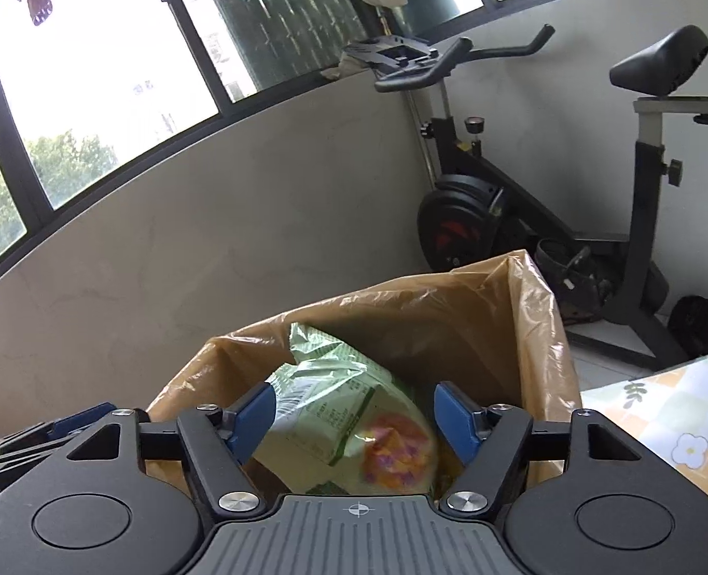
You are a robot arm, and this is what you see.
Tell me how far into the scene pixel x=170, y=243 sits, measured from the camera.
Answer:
Depth: 1087 mm.
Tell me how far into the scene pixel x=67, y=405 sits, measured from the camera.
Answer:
Depth: 968 mm.
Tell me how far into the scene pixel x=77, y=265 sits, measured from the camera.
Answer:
Depth: 945 mm.
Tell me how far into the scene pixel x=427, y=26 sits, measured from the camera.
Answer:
Depth: 1315 mm.
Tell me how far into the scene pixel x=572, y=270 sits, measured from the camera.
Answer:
Depth: 725 mm.
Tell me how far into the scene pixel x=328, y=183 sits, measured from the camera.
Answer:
Depth: 1317 mm.
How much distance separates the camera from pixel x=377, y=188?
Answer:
Close to 1413 mm.
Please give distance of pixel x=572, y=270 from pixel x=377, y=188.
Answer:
roughly 847 mm
